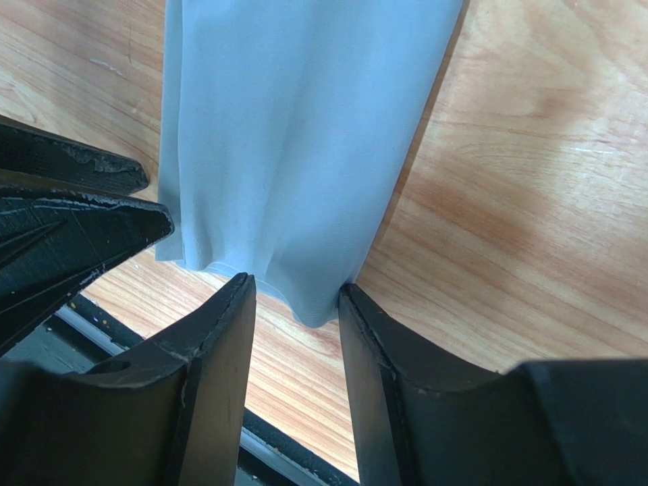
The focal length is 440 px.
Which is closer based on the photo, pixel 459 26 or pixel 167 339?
pixel 167 339

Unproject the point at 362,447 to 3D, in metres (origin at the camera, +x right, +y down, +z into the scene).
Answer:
(0.009, 0.049, 0.104)

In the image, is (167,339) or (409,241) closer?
(167,339)

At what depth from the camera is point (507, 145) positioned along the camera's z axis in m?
0.118

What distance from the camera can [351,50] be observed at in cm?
12.3

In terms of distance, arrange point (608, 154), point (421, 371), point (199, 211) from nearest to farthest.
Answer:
point (421, 371), point (608, 154), point (199, 211)

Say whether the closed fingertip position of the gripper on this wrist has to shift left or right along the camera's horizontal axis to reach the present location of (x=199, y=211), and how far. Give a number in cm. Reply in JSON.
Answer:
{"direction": "left", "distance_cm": 3.8}

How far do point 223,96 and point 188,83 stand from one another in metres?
0.014

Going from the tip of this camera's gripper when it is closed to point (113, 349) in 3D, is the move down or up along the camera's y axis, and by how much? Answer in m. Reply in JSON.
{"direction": "down", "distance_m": 0.042}

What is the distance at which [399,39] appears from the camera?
116mm

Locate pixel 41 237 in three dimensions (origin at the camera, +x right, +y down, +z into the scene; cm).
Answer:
(-8.2, -0.2, 12.1)

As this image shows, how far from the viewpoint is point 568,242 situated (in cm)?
12.1

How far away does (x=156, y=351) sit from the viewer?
0.085 meters

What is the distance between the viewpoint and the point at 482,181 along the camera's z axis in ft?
0.405

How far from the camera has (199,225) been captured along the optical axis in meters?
0.163

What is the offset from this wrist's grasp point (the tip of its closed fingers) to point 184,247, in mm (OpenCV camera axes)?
(-46, -15, 20)

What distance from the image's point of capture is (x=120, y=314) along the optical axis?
20.9 centimetres

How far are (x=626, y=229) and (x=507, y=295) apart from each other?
3.4cm

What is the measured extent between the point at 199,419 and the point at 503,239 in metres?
0.096

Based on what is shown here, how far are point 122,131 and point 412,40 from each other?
0.382 ft

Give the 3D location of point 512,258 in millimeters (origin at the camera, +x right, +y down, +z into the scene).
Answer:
(54, 5, 128)

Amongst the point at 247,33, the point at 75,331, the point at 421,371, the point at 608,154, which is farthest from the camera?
the point at 75,331

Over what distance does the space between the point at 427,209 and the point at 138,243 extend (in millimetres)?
95

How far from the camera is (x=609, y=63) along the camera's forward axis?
10.4 centimetres

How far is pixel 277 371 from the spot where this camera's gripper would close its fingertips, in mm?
49

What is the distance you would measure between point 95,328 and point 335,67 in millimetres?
194
